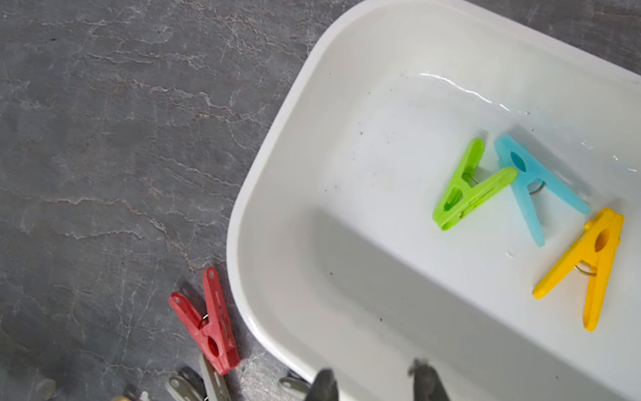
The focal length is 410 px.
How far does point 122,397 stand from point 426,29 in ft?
0.902

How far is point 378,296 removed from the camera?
9.13 inches

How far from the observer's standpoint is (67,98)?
12.37 inches

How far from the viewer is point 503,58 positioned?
0.607ft

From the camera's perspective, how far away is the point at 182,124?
11.17 inches

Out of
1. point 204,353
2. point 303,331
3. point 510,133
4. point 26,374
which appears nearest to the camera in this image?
point 303,331

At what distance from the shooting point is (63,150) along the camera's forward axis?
31.2cm

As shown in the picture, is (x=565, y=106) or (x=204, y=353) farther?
(x=204, y=353)

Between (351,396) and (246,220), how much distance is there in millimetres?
82

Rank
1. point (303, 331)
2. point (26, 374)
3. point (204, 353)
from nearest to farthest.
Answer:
point (303, 331) < point (204, 353) < point (26, 374)

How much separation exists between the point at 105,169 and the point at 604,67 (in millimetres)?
300

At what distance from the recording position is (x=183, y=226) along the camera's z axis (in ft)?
0.915

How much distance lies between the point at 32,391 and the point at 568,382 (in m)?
0.330

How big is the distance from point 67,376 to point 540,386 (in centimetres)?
28.9

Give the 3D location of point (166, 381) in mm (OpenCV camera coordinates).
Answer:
(-92, 102, 275)

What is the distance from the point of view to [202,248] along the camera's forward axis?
0.274m

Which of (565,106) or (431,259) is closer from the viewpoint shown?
(565,106)

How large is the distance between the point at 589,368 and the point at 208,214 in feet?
0.748

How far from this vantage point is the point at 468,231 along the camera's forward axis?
0.719 ft

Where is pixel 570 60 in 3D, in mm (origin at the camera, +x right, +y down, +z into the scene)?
(103, -54, 155)

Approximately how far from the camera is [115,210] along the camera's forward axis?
295mm

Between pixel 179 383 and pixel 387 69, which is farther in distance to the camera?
pixel 179 383

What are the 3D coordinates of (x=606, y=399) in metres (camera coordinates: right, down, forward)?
(0.141, 0.090, 0.196)
